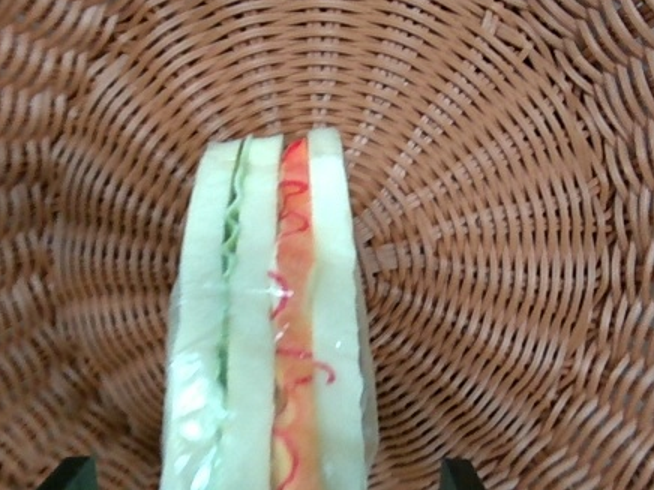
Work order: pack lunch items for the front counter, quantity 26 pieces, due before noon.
Which is the more distant of the sandwich at [267, 454] and the surface at [380, 408]? Reply in plain English.
Answer:
Probably the surface at [380, 408].
depth of the surface at [588, 9]
In inches, please. Reply in plain English.
Answer:
It's about 7.6 inches away.
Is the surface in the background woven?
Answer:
Yes, it is
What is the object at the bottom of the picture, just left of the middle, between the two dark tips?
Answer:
It is a sandwich in clear plastic wrapping.
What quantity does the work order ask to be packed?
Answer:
The work order asks for 26 pieces.
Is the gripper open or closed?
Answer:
Open
